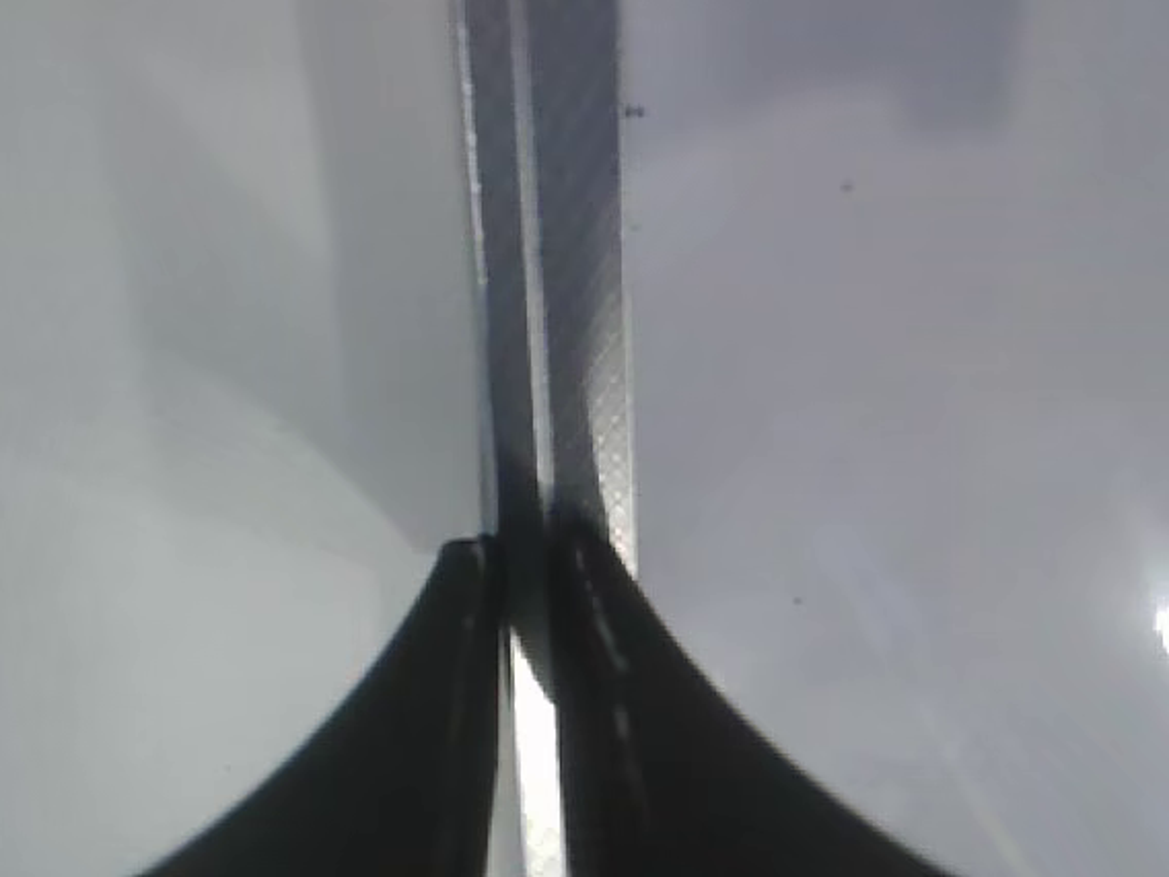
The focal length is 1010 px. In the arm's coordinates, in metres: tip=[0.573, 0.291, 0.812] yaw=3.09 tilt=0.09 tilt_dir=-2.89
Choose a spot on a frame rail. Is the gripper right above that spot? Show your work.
Frame rail: at (552, 198)
Spot straight below the gripper: (517, 543)
Gap right in the picture ≈ 0.005 m
Gap up in the picture ≈ 0.046 m
Picture right, in the arm's axes = (cos(yaw), sin(yaw)) = (cos(3.09), sin(3.09)) = (-0.999, 0.052)
Picture up, in the arm's axes = (-sin(yaw), cos(yaw)) = (-0.052, -0.999)
Move = gap right * picture right + gap up * picture up = 0.005 * (-0.999, 0.052) + 0.046 * (-0.052, -0.999) = (-0.007, -0.046) m
New position = tip + move = (0.573, 0.291) + (-0.007, -0.046) = (0.566, 0.245) m
Length of the move = sqrt((-0.007)^2 + (-0.046)^2) = 0.047 m
Lined up (within 0.02 m)? 0.047 >= 0.02, so no
